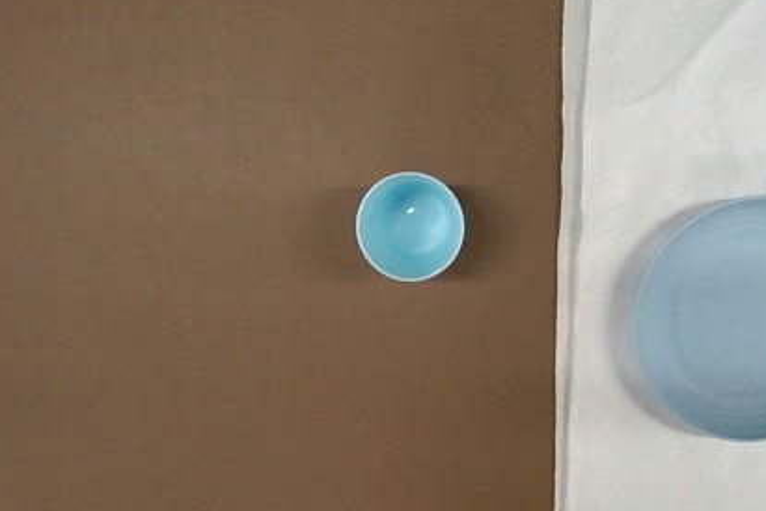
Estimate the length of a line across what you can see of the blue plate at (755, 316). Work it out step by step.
Physical size ≈ 19.8 cm
Edge pixels: (755, 196), (755, 439)
Size in pixels = 439 - 196 = 243 px
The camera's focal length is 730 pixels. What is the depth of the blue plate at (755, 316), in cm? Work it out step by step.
Distance from the camera = focal length * physical size / size in pixels = 730 * 19.8 / 243 = 59.5 cm
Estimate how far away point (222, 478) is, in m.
0.633
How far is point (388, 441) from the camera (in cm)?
62.3
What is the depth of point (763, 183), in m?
0.574
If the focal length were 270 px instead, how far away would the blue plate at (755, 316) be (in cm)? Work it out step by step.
Distance from the camera = focal length * physical size / size in pixels = 270 * 19.8 / 243 = 22.0 cm
